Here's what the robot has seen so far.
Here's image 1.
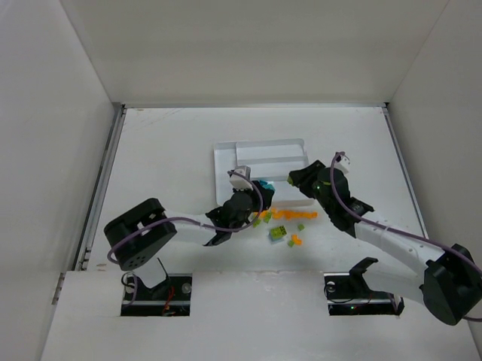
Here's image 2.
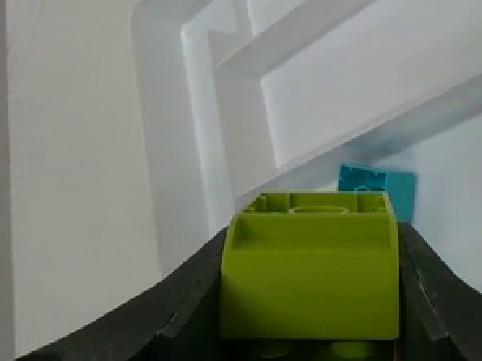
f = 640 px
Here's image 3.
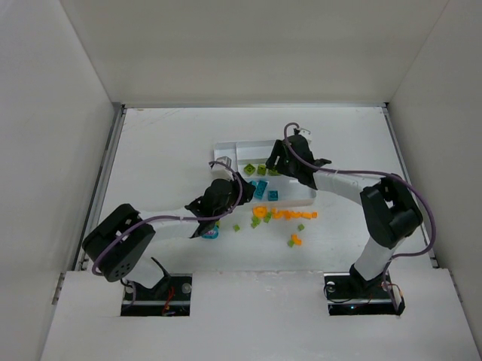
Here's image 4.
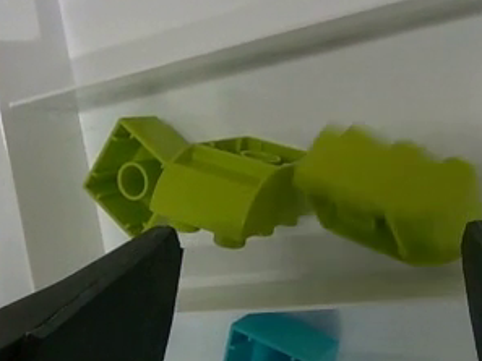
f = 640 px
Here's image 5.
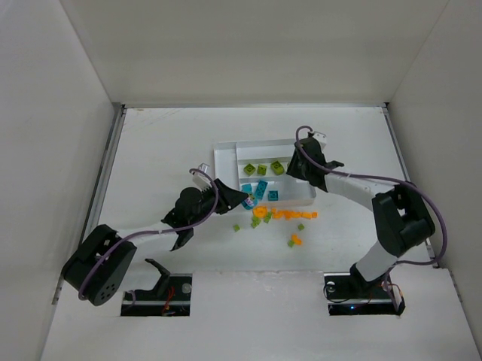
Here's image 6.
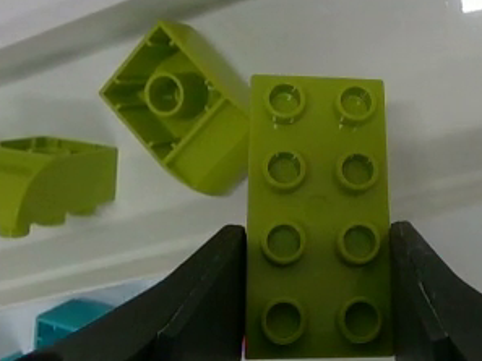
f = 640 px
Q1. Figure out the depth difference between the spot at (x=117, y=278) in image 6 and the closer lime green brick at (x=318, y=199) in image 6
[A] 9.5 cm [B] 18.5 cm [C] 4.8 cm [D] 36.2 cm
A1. A

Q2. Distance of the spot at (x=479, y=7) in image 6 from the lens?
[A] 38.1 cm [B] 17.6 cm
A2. B

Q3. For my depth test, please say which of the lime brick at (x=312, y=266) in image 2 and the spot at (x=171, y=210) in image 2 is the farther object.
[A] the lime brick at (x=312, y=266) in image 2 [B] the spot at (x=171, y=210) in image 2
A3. B

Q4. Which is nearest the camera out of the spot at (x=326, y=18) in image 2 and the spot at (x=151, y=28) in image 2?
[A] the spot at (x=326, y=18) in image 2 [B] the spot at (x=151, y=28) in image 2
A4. A

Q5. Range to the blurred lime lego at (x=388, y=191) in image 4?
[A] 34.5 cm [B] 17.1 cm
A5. B

